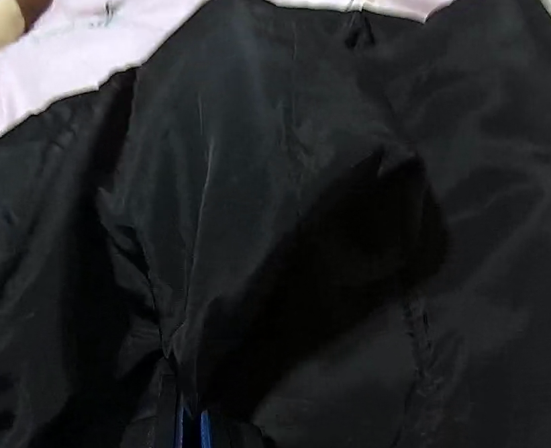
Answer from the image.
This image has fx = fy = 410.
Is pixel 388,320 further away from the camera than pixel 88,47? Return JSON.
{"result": false}
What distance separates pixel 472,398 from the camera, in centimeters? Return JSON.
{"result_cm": 9}
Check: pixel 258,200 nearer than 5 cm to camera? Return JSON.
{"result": false}
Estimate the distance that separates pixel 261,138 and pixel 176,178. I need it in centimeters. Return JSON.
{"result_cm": 3}
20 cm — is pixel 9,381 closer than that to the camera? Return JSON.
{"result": true}
